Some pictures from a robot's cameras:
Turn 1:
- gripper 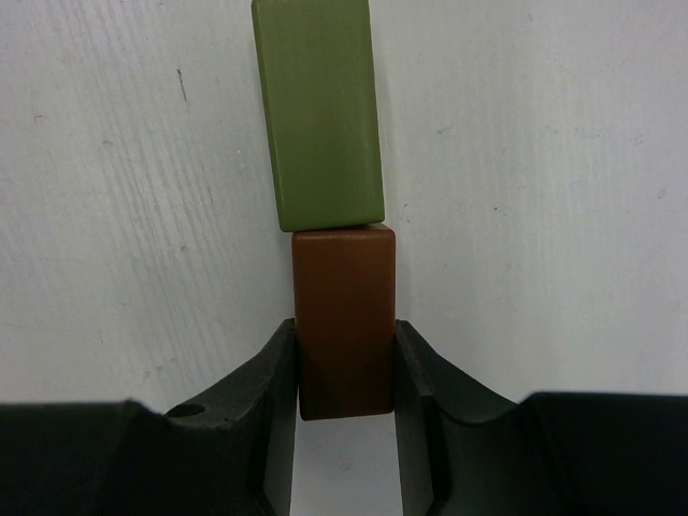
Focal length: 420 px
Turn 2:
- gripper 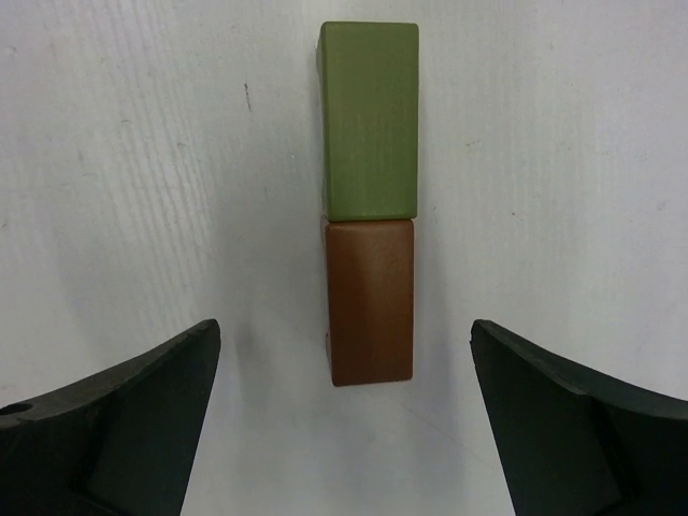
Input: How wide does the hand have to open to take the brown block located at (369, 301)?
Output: 1.1 inches
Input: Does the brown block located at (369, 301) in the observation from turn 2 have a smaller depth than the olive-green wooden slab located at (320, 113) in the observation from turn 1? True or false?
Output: false
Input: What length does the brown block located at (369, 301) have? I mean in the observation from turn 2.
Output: 2.2 inches
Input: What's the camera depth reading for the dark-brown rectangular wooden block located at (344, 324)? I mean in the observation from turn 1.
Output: 4.8 inches
